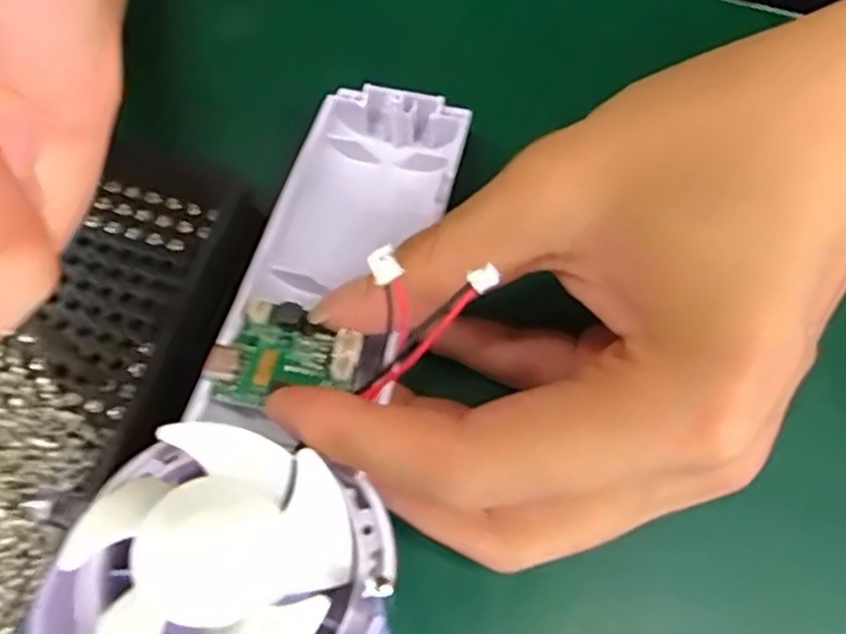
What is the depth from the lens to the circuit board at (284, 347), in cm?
16.5
